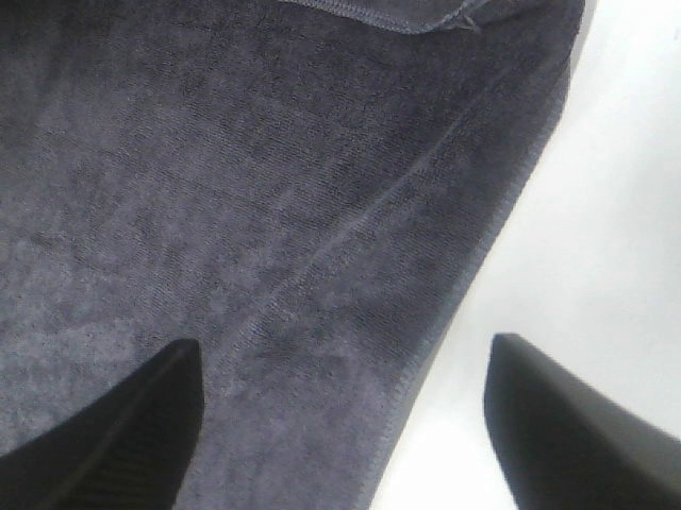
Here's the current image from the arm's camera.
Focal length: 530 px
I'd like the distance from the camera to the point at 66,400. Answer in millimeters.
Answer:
~265 mm
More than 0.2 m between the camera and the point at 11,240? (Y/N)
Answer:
Y
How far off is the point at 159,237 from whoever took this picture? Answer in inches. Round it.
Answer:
~10 in
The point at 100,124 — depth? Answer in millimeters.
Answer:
~267 mm
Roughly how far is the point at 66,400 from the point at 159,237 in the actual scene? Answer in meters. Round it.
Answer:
~0.09 m
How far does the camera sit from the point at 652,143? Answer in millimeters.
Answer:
~206 mm
